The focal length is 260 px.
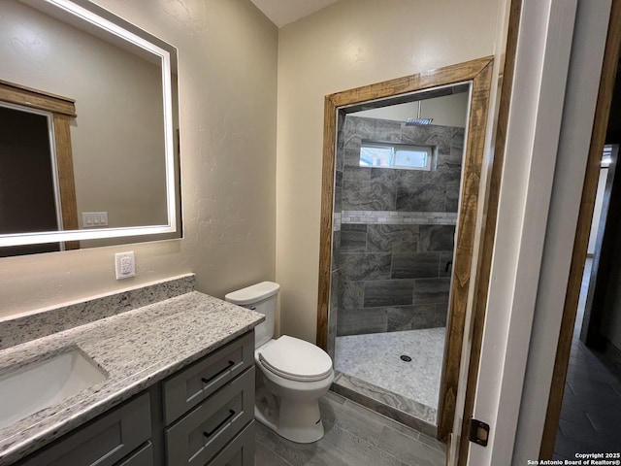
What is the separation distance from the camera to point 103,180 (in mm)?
1118

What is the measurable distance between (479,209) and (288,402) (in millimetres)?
1493

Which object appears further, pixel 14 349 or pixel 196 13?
pixel 196 13

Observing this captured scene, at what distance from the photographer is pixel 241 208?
1744 mm

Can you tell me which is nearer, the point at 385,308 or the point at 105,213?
the point at 105,213

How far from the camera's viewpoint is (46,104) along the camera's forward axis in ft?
3.14

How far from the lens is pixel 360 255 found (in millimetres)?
2680

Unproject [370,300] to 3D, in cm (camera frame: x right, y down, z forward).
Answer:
(64, 72, 276)

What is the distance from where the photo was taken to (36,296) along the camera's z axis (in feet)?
3.12

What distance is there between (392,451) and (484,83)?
204cm

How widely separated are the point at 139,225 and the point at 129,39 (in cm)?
83

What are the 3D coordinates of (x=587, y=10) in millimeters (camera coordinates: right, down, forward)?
(379, -305, 352)

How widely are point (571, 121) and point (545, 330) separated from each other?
31 centimetres

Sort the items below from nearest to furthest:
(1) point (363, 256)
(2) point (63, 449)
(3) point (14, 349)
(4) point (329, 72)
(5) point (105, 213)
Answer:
(2) point (63, 449) < (3) point (14, 349) < (5) point (105, 213) < (4) point (329, 72) < (1) point (363, 256)

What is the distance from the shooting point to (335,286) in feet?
6.48

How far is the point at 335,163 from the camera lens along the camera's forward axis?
70.1 inches

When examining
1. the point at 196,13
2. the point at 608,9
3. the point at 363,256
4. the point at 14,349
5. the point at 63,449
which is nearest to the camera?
the point at 608,9

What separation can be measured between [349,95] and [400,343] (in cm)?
233

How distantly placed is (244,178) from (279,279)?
875 millimetres

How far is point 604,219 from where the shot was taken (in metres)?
2.09

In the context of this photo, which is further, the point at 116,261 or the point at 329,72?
the point at 329,72

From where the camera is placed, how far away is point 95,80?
3.53ft

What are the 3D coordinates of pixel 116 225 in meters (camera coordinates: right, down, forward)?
(-0.87, -0.03, 1.16)
